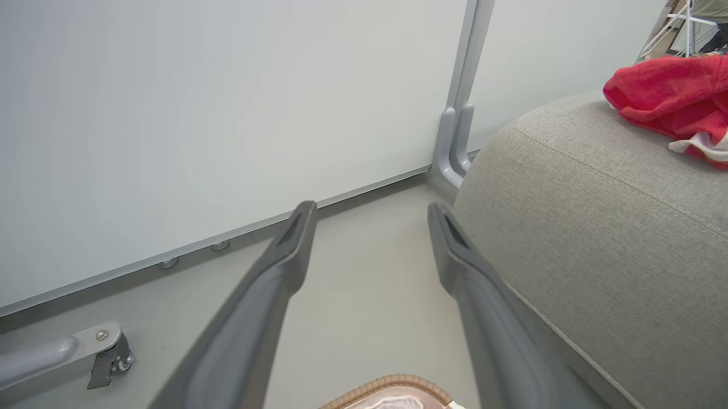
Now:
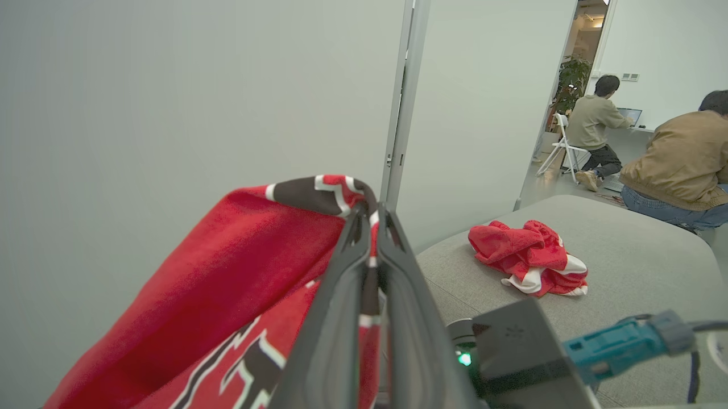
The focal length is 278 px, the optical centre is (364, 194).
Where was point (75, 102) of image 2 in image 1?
out of view
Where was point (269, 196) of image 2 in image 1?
moved
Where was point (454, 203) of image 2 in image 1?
[551, 69]
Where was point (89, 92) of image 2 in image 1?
out of view
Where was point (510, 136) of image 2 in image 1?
out of view
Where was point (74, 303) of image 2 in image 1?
[83, 169]
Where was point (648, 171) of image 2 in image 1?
out of view
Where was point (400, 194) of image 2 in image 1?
[485, 46]
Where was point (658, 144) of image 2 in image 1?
out of view
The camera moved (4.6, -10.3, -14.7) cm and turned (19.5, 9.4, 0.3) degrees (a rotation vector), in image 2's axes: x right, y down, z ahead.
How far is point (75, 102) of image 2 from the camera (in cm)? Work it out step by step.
Match in image 1: out of view, so can't triangulate
Depth ≈ 36.0 cm
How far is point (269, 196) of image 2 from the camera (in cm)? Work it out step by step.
Match in image 1: it moved, so can't triangulate
Depth ≈ 10.1 cm
